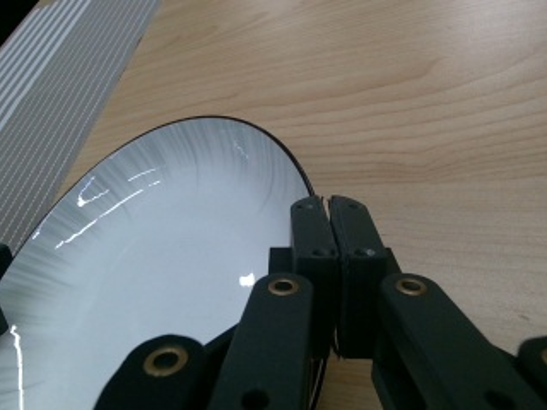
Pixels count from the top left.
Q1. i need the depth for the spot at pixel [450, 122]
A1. Approximately 182 mm.

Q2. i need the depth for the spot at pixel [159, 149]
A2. Approximately 195 mm.

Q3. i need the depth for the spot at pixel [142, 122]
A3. Approximately 300 mm.

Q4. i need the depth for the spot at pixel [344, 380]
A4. Approximately 142 mm.

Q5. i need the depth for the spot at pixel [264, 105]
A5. Approximately 249 mm.

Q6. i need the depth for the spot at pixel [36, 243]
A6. Approximately 202 mm.

